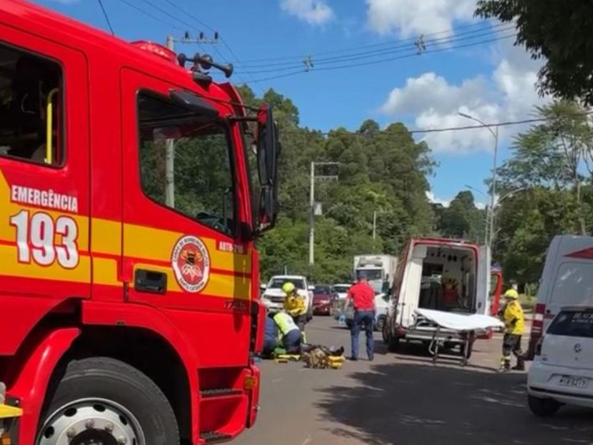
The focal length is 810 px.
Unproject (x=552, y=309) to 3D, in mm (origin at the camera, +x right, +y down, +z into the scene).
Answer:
(4132, 1400, 13069)

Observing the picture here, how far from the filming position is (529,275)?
59.7 metres

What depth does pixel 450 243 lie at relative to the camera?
19.7 m

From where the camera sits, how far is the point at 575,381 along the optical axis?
10.2m

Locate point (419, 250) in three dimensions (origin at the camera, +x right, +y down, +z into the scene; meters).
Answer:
(2.98, 0.67, 19.57)

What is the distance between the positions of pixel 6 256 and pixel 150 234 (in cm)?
101

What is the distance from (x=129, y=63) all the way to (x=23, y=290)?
1.60 m

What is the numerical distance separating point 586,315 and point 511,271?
54.6 m

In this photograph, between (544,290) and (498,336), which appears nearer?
(544,290)

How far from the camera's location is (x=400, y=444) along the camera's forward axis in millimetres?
8611

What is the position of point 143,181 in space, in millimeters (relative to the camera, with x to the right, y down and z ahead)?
(-952, -255, 5045)

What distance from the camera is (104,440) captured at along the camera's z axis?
15.4ft

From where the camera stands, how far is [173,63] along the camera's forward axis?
564cm

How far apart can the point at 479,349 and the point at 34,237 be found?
68.9 feet

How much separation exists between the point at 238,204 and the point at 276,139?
614mm

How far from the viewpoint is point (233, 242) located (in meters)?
5.68

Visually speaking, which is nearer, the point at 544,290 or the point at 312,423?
the point at 312,423

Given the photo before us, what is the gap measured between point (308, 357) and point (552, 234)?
41.0 metres

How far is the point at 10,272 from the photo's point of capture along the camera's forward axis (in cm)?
423

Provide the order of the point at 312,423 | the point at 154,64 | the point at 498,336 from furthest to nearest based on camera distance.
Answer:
the point at 498,336, the point at 312,423, the point at 154,64

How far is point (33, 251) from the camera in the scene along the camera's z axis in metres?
4.36

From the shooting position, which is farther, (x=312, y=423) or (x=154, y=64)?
(x=312, y=423)

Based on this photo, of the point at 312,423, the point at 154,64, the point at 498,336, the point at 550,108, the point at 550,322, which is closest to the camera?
the point at 154,64
